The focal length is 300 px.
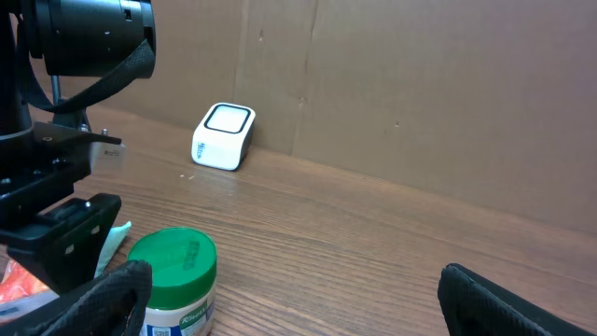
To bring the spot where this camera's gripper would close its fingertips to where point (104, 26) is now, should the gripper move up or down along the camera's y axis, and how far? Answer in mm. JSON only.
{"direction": "up", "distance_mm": 122}

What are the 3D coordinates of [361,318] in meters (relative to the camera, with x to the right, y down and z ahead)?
(0.067, 0.155, 0.307)

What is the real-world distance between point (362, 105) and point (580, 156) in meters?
0.384

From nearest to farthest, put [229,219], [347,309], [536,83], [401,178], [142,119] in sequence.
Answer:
[347,309] → [229,219] → [536,83] → [401,178] → [142,119]

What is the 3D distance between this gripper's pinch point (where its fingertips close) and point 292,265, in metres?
0.278

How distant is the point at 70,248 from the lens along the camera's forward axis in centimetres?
19.1

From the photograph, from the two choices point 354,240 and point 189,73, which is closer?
point 354,240

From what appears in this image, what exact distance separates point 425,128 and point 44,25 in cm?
55.9

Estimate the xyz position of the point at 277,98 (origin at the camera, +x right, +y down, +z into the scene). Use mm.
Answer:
(-38, -142, 631)

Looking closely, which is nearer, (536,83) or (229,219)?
(229,219)

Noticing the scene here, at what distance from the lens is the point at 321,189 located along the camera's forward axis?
54.5 cm

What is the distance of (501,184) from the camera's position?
570 millimetres

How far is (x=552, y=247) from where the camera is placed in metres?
0.494

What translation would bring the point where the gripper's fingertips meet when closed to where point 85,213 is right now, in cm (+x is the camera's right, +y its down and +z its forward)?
(-14.0, -0.4, 10.5)

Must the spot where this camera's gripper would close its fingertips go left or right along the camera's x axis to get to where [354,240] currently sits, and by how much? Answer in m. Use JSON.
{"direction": "right", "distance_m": 0.082}

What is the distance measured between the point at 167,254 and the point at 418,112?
19.57 inches

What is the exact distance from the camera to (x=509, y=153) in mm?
547

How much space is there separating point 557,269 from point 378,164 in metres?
0.321

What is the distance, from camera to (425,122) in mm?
568

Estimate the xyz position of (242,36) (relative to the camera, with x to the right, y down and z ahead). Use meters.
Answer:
(-0.108, -0.260, 0.605)

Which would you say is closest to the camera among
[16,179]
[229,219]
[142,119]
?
[16,179]

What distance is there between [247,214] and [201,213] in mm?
64

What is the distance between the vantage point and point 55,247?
180mm

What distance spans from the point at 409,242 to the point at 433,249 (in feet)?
0.114

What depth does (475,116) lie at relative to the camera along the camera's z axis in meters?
0.541

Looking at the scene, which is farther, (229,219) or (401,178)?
(401,178)

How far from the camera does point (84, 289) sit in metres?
0.071
